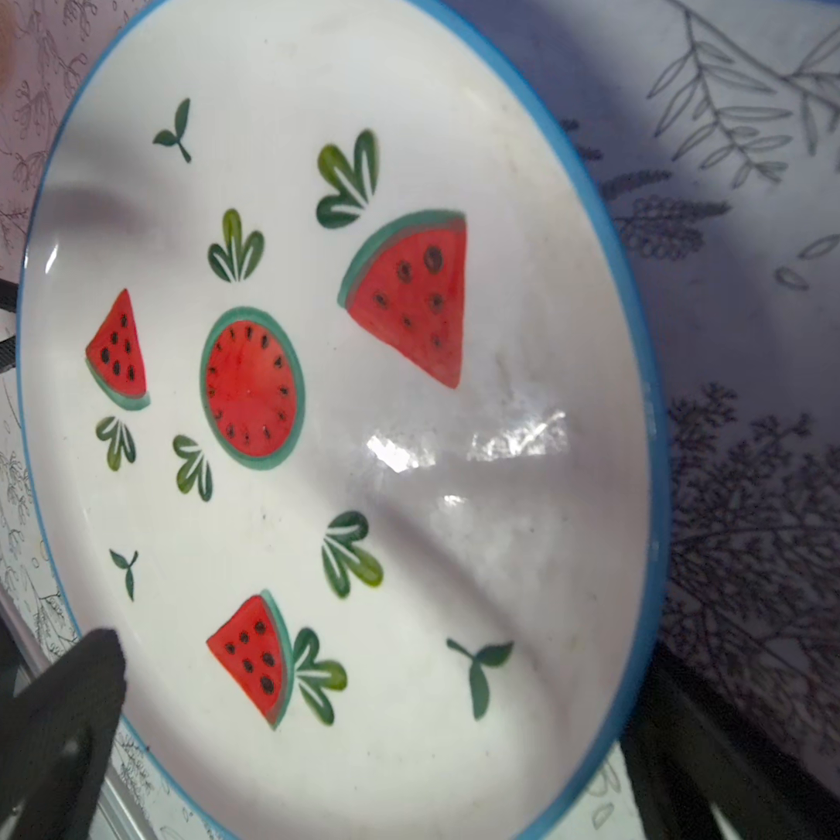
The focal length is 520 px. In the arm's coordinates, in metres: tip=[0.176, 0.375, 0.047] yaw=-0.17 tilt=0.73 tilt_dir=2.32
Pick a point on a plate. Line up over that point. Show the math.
Plate: at (338, 394)
Spot straight below the gripper: (429, 600)
Offset right in the picture: about -0.024 m
Offset up in the picture: about 0.041 m
Picture right, in the arm's axes = (cos(yaw), sin(yaw)) = (cos(-0.17), sin(-0.17)) = (0.986, -0.169)
Picture up, in the arm's axes = (-sin(yaw), cos(yaw)) = (0.169, 0.986)
Move = offset right * picture right + offset up * picture up = -0.024 * (0.986, -0.169) + 0.041 * (0.169, 0.986) = (-0.017, 0.044) m
Target = tip + move = (0.176, 0.375) + (-0.017, 0.044) = (0.159, 0.419) m
Length of the move = sqrt((-0.017)^2 + 0.044^2) = 0.047 m
Lined up before the move (within 0.02 m)? 0.047 >= 0.02, so no
